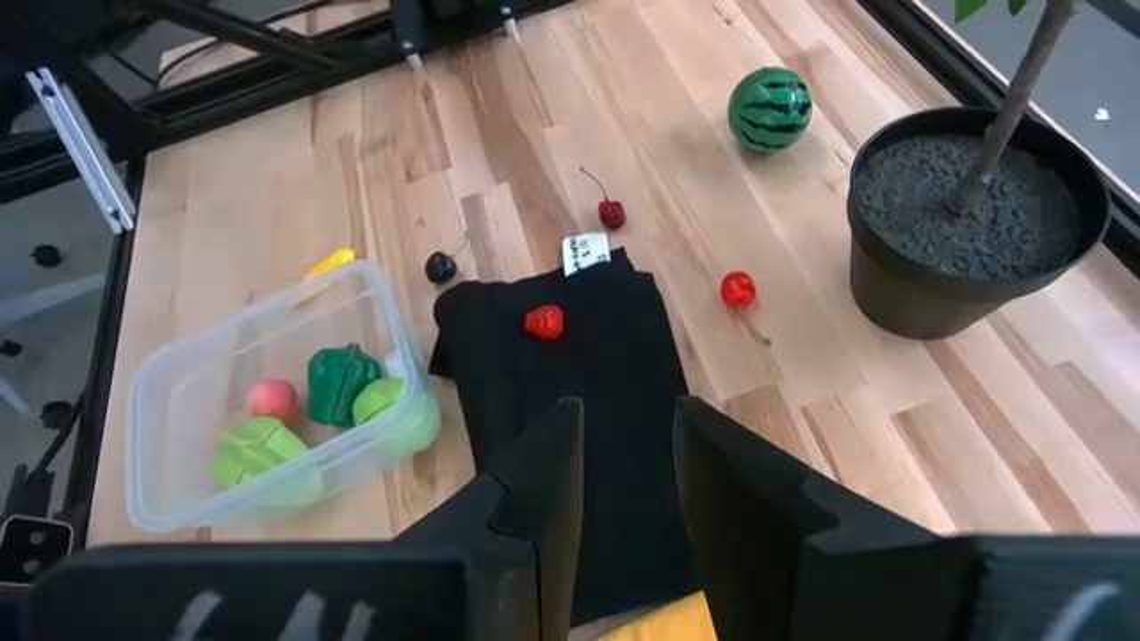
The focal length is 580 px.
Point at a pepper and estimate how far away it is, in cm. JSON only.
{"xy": [342, 367], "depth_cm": 38.5}
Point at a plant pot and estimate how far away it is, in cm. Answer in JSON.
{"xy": [923, 303], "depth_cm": 32.1}
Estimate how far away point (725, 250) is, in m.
0.429
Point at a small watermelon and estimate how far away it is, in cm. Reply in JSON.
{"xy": [770, 104], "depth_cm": 42.3}
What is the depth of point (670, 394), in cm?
37.1
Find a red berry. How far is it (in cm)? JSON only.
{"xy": [738, 287], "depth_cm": 39.0}
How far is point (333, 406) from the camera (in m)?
0.379
